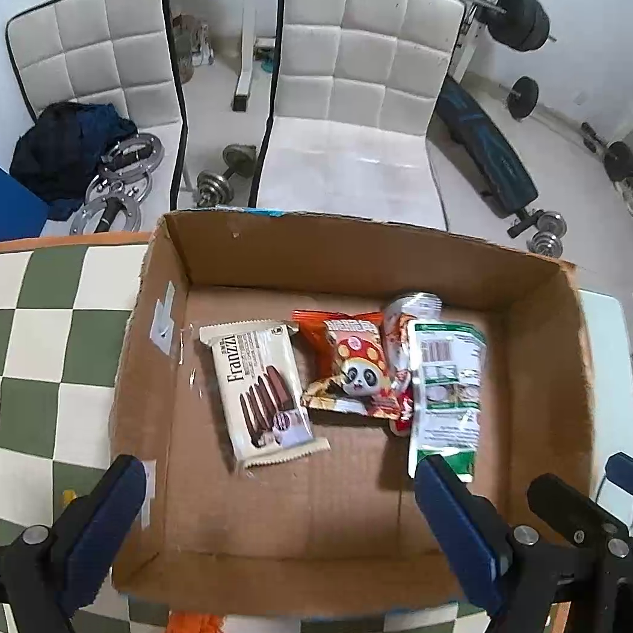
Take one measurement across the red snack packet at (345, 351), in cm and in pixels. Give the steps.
Real span ≈ 7.8 cm
Endpoints: (341, 313), (352, 412)
Span in the image = √((352 − 341)² + (412 − 313)²) = 100 px
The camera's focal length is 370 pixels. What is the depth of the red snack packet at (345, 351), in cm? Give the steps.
Distance = focal length × real span / span in the image = 370 × 7.8 / 100 = 28.9 cm
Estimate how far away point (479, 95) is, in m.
1.48
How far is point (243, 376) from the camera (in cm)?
27.4
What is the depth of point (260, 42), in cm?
129.0
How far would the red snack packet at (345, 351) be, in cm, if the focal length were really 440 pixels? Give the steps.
Distance = focal length × real span / span in the image = 440 × 7.8 / 100 = 34.3 cm
